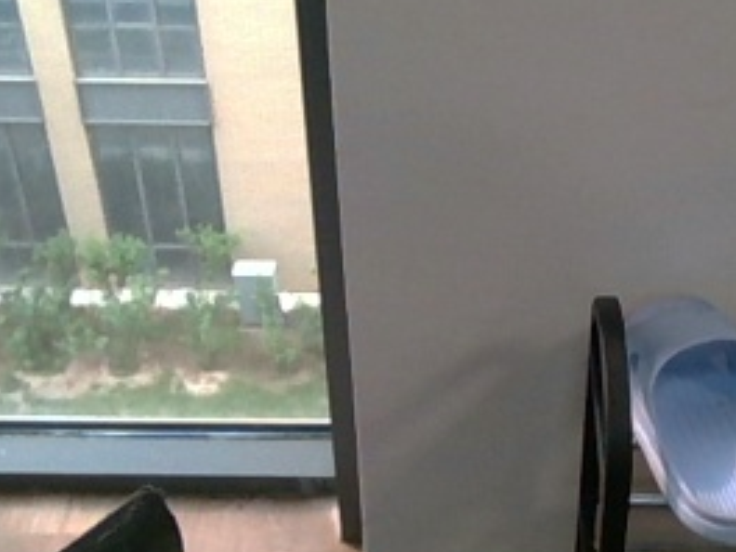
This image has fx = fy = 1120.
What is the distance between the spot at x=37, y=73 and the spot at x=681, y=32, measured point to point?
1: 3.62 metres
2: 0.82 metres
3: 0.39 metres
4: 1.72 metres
2
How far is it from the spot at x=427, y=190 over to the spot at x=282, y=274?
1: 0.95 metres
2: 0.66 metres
2
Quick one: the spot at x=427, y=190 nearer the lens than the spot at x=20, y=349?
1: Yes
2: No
1
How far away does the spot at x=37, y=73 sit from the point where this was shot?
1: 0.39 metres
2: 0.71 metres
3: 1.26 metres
3
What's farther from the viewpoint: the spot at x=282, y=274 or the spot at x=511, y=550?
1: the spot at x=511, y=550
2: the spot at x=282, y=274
2
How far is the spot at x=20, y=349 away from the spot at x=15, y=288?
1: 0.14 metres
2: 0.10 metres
2
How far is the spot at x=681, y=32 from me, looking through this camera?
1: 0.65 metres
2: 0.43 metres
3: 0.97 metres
1
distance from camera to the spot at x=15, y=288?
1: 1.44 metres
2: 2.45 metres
1
